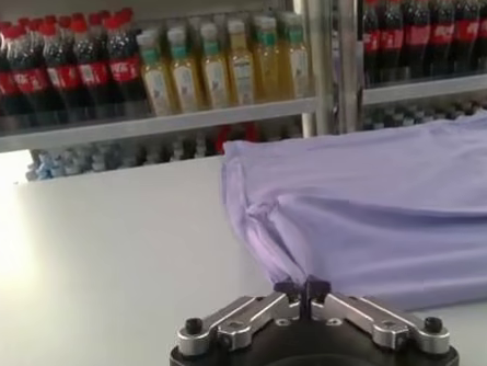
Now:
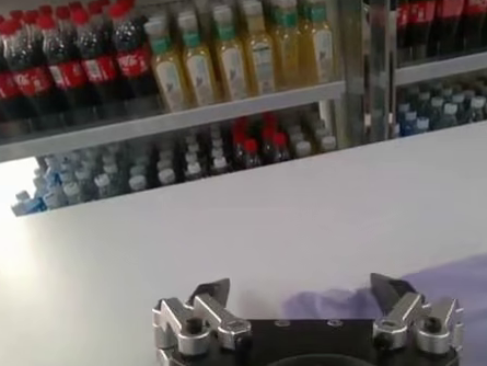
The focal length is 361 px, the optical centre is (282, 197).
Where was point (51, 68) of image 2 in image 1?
[49, 70]
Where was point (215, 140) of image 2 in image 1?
[199, 147]
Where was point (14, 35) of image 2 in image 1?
[18, 39]
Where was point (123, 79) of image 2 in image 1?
[114, 84]
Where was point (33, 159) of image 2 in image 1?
[28, 152]
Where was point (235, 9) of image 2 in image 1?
[223, 27]
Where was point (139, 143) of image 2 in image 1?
[128, 144]
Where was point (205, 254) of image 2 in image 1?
[145, 217]
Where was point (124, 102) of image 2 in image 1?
[114, 105]
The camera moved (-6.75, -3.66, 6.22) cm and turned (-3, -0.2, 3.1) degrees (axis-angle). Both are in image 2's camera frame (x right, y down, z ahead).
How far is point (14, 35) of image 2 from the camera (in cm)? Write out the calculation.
Match in image 1: (18, 39)
Lens distortion: small
With the camera's turn undone = (18, 39) rotated by (3, 0.2, -3.1) degrees = (5, 31)
Disparity in x = 5 - 14 = -9 px, too small to triangulate
Depth ≈ 73.7 cm
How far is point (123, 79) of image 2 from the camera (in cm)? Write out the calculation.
Match in image 1: (114, 84)
Lens distortion: small
With the camera's turn undone = (114, 84) rotated by (3, 0.2, -3.1) degrees = (106, 73)
Disparity in x = 106 - 123 = -17 px
Pixels from centre = 106 - 282 = -176 px
Depth = (focal length · move right - pixels from centre · move ahead) / disparity = (361 · (-6.75) - (-176) · 6.22) / (-17) = (-2436.75 - (-1094.72)) / (-17) = -1342.03 / (-17) = 78.9 cm
